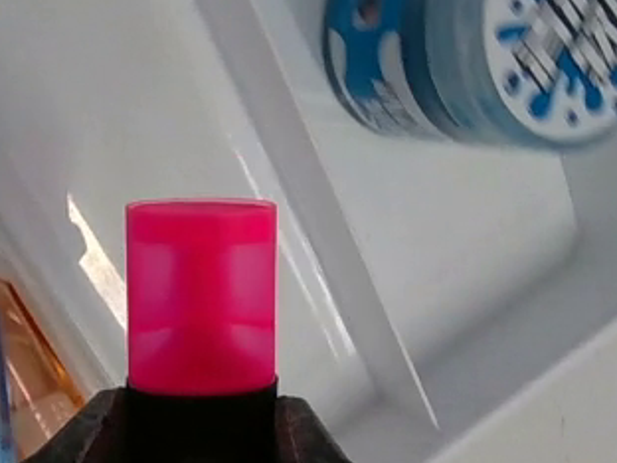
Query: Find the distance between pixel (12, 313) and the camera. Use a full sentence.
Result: Seen from the camera, pixel (12, 313) lies at a depth of 0.200 m.
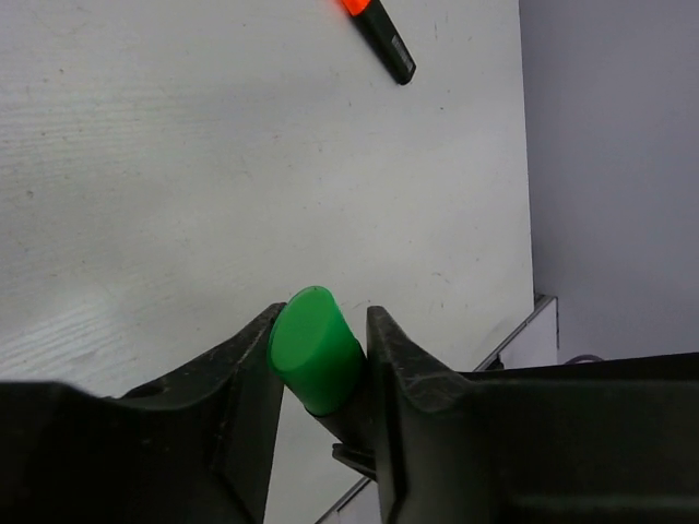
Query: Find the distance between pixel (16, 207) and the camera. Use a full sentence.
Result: Seen from the camera, pixel (16, 207) lies at a depth of 0.189 m.
